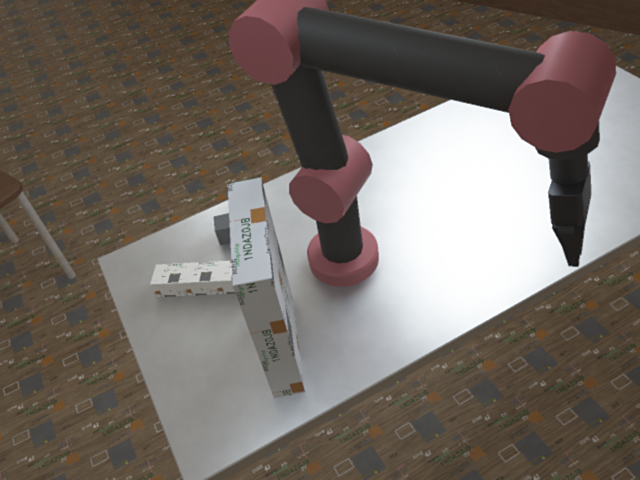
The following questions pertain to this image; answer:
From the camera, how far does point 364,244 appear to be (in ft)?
3.664

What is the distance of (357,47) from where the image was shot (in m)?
0.772

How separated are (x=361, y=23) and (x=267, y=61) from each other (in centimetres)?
13.1

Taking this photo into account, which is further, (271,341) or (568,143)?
(271,341)

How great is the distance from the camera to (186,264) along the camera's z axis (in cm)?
113.8

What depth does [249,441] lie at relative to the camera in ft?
3.035

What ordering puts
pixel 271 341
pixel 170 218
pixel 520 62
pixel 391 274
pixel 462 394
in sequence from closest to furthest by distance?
pixel 520 62 < pixel 271 341 < pixel 391 274 < pixel 462 394 < pixel 170 218

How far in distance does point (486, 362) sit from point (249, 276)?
131.6 cm

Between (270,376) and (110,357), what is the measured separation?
53.17 inches

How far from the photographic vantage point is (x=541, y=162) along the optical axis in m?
1.254

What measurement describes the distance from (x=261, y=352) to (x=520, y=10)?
297.5cm

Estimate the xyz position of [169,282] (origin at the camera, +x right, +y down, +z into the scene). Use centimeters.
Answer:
(-26.7, 7.5, 111.3)

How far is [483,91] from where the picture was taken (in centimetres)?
73.7

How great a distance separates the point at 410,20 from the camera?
3.379 meters

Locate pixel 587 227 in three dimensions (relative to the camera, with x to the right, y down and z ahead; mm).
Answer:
(478, -22, 1122)

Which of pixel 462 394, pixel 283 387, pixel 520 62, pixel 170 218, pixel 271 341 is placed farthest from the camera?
pixel 170 218

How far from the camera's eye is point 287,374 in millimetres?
925

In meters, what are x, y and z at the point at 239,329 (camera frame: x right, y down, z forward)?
(-0.137, 0.152, 1.068)

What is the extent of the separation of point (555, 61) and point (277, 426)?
624mm

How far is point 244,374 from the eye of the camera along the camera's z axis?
1.005m

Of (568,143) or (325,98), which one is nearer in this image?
(568,143)

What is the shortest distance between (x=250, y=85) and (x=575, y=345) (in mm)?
2001
